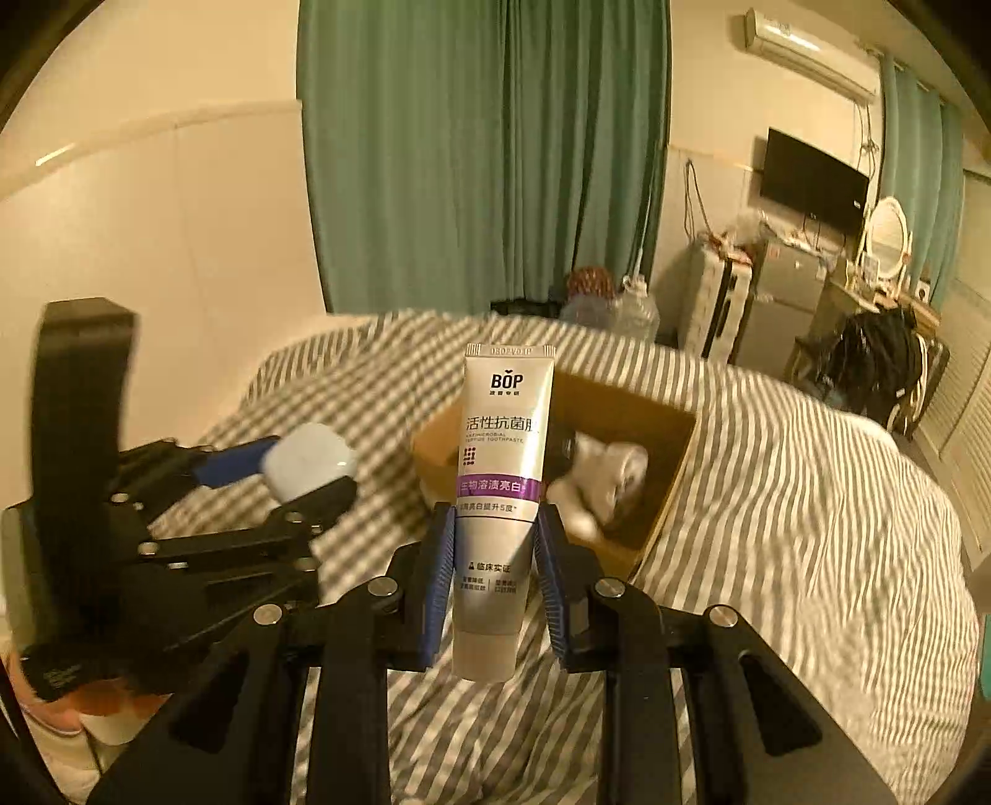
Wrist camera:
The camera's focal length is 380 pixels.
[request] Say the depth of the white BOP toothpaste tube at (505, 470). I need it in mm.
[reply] about 117 millimeters
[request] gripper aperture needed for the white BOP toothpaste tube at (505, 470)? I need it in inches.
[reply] about 1.0 inches
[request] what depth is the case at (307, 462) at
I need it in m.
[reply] about 0.173 meters
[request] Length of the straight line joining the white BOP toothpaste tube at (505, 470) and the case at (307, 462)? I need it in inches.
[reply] about 4.4 inches
